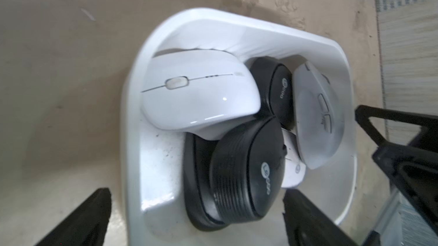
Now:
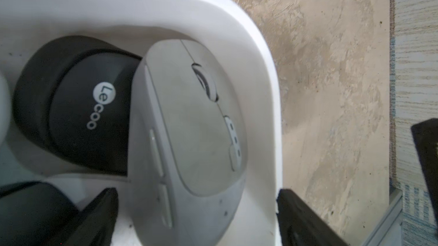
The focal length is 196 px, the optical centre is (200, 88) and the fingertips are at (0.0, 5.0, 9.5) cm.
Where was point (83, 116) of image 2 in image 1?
[279, 92]
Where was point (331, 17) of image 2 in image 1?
[347, 51]
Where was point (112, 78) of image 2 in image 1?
[285, 76]
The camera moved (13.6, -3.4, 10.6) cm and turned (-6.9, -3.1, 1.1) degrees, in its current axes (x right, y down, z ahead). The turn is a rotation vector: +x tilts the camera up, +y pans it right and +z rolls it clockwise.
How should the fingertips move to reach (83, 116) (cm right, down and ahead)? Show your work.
Same point in image 1: (279, 92)
Lens distortion: small
Corrected for the turn = (279, 92) rotated by (6.9, 3.1, -1.1) degrees = (292, 66)
Disparity in x = 292 - 83 = 209 px
Pixels from centre = 292 - 200 = 92 px
Depth = (focal length * move right - pixels from centre * move ahead) / disparity = (196 * 13.6 - 92 * 10.6) / 209 = (2665.6 - 975.2) / 209 = 1690.4 / 209 = 8.1 cm
Right of the camera = (x - centre x) * depth / focal length = (83 - 200) * 8.1 / 196 = -4.8 cm
Down from the camera = (y - centre y) * depth / focal length = (116 - 88) * 8.1 / 196 = 1.2 cm
Offset = (right, down, depth) - fingertips = (-4.8, 1.2, 8.1) - (0.0, 5.0, 9.5) = (-4.8, -3.8, -1.4) cm
If I closed now, would that point be between the fingertips? no
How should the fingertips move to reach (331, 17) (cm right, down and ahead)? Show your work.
Same point in image 1: (347, 51)
Lens distortion: small
Corrected for the turn = (347, 51) rotated by (6.9, 3.1, -1.1) degrees = (369, 20)
Disparity in x = 369 - 331 = 38 px
Pixels from centre = 369 - 200 = 169 px
Depth = (focal length * move right - pixels from centre * move ahead) / disparity = (196 * 13.6 - 169 * 10.6) / 38 = (2665.6 - 1791.4) / 38 = 874.2 / 38 = 23.0 cm
Right of the camera: about 15.5 cm
Down from the camera: about -7.8 cm
Offset = (right, down, depth) - fingertips = (15.5, -7.8, 23.0) - (0.0, 5.0, 9.5) = (15.5, -12.8, 13.5) cm
If I closed now, would that point be between the fingertips? no
